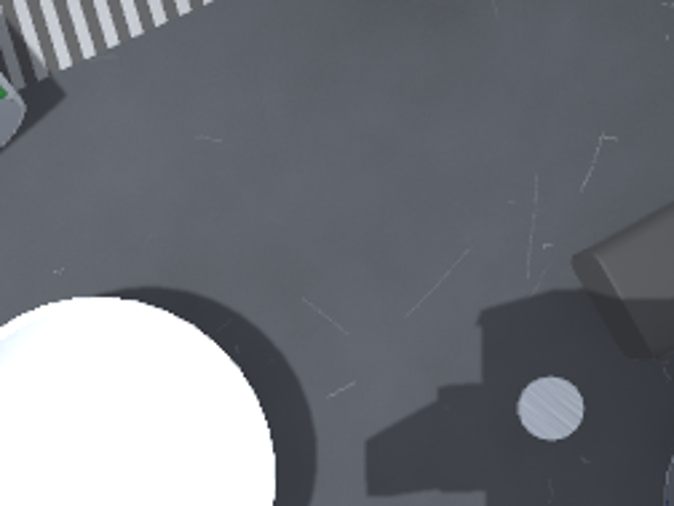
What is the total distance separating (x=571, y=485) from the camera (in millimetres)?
243

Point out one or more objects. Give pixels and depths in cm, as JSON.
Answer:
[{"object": "charger", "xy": [672, 277], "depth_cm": 22.5}, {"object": "coin", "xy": [549, 408], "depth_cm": 24.3}, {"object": "bowl", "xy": [100, 475], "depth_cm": 23.7}]

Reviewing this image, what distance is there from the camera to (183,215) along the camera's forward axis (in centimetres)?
25.0

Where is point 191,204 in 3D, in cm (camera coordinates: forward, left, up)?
(25.0, 4.5, 1.4)

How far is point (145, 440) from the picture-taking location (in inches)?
9.39

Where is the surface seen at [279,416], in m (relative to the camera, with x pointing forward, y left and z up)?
(0.244, 0.018, -0.050)

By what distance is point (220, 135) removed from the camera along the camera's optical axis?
0.25 m

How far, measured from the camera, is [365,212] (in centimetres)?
25.1

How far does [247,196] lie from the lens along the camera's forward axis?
250 millimetres

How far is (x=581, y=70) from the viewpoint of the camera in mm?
256

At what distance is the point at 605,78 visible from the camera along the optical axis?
10.06 inches
